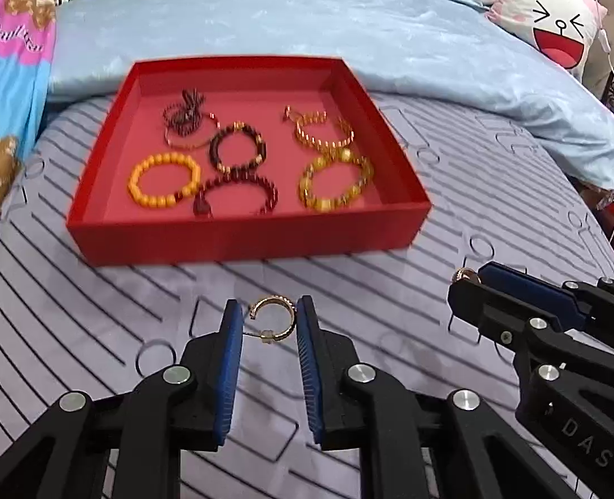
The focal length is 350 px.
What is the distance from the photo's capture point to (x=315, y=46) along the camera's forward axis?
15.73 inches

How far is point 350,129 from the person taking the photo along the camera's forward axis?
1.081 feet

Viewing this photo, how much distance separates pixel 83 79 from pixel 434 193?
40.4cm

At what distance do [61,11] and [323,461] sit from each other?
841mm

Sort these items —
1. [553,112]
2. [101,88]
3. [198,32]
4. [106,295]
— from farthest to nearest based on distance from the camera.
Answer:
[553,112] → [198,32] → [101,88] → [106,295]

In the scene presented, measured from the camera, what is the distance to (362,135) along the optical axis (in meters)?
0.317

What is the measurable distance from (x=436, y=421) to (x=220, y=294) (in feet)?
0.559

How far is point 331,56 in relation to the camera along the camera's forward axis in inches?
15.20

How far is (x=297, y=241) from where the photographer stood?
0.738 feet

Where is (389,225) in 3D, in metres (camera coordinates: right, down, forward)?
(0.056, -0.016, 0.229)

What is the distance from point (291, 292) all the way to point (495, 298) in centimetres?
13.4

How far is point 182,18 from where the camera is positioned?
0.422m

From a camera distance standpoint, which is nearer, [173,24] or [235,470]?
[235,470]

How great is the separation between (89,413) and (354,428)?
6.0 cm

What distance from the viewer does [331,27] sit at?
0.459 m

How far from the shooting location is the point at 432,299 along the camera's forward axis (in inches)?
9.34

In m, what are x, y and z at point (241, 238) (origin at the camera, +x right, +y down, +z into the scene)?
(-0.041, -0.006, 0.211)

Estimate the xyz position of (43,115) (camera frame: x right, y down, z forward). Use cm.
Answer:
(-31.8, -15.9, 30.9)

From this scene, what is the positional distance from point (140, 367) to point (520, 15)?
1.226 m

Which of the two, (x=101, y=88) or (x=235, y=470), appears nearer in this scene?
(x=235, y=470)

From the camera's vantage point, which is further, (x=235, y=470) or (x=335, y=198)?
(x=335, y=198)

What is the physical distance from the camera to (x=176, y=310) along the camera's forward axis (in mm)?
207

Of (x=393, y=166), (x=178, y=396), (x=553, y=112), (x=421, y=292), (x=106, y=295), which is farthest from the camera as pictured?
(x=553, y=112)
